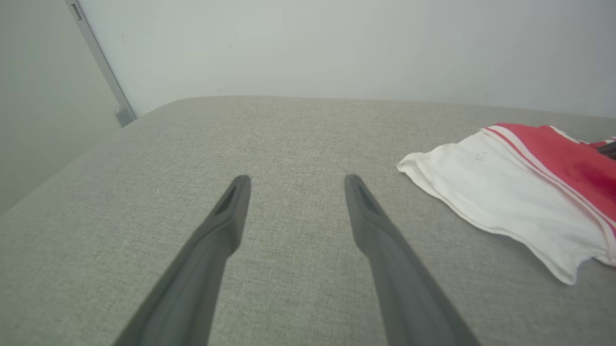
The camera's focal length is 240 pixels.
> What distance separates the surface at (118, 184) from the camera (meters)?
0.237
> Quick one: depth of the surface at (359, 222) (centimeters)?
8.1
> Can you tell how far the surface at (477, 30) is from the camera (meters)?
0.429
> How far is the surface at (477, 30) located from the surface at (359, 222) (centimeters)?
54.4
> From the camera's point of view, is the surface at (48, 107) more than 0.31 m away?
yes
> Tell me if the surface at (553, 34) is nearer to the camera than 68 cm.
yes
